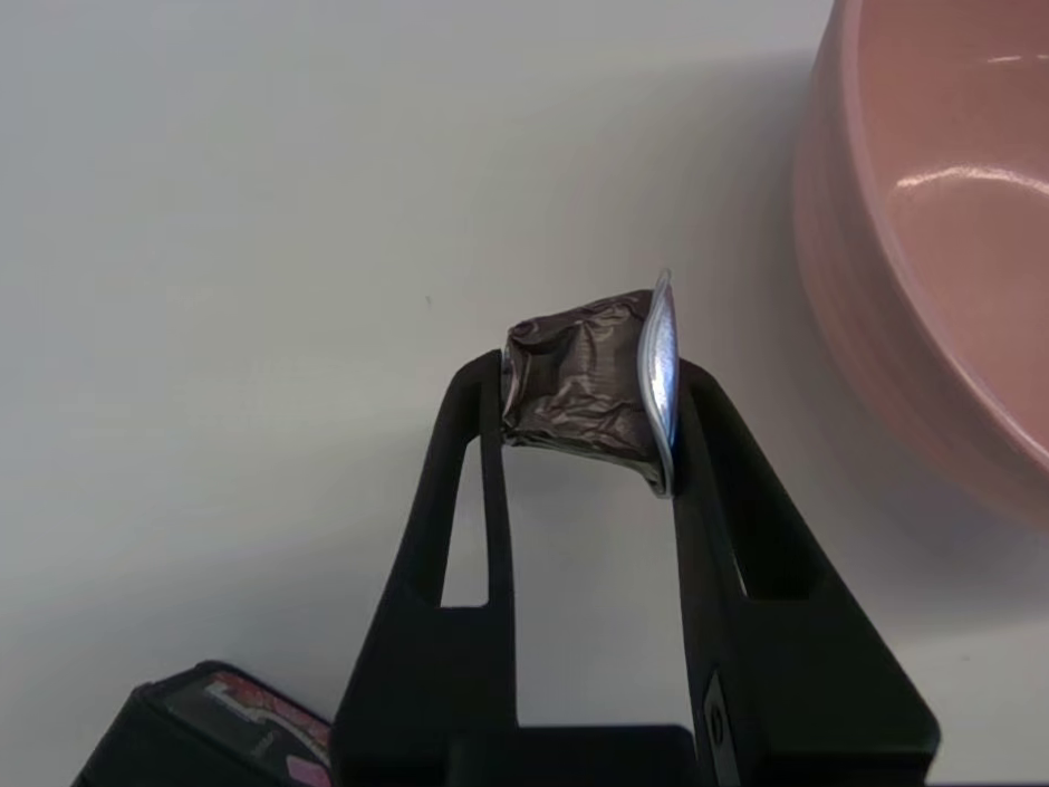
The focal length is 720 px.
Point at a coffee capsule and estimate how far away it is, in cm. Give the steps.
Pixel: (579, 386)
Edge pixels: (502, 381), (677, 384)
Apparent span = sqrt((677 - 502)**2 + (384 - 381)**2) = 175 px
True span ~ 2.6 cm
Depth = focal length * true span / apparent span = 720 * 2.6 / 175 = 10.7 cm
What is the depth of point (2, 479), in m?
0.166
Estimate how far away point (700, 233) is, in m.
0.191
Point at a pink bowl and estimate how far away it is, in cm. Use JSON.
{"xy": [1038, 257], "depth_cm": 18.2}
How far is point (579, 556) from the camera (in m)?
0.171
